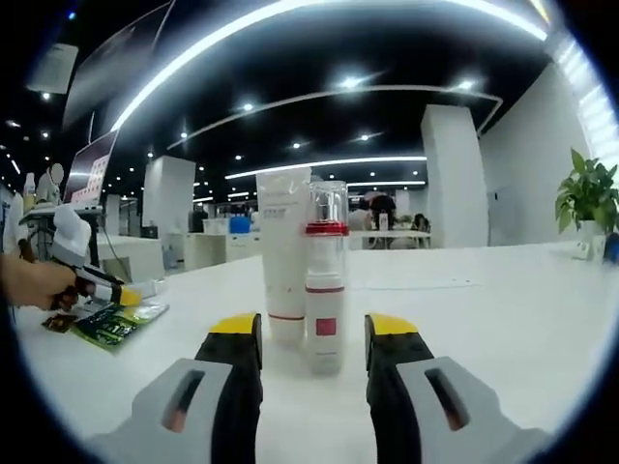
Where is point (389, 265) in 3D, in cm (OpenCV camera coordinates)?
(23.1, 11.5, 58.7)

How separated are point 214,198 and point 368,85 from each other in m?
4.170

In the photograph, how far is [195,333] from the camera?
205 millimetres

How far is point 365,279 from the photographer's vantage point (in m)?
0.459

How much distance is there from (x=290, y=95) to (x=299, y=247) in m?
2.983

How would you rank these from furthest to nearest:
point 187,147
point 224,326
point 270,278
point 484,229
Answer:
point 187,147 → point 484,229 → point 270,278 → point 224,326

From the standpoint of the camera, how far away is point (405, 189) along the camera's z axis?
4.302m

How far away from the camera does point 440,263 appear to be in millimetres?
548

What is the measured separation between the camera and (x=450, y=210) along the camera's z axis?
2.005m

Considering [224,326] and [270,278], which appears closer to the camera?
[224,326]

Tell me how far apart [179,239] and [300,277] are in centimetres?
414.4

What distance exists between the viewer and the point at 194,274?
495mm

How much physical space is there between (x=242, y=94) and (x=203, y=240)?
7.668 feet

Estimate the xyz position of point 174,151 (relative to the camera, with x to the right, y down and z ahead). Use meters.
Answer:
(-3.235, -1.779, 3.730)

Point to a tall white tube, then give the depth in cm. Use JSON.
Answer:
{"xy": [283, 256], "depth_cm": 19.2}

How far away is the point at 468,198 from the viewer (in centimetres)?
191.1

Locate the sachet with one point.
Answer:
[116, 322]

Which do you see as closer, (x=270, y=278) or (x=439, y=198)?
(x=270, y=278)

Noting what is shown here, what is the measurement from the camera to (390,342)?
7.6cm

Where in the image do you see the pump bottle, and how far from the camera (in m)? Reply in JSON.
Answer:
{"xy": [326, 280], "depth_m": 0.147}
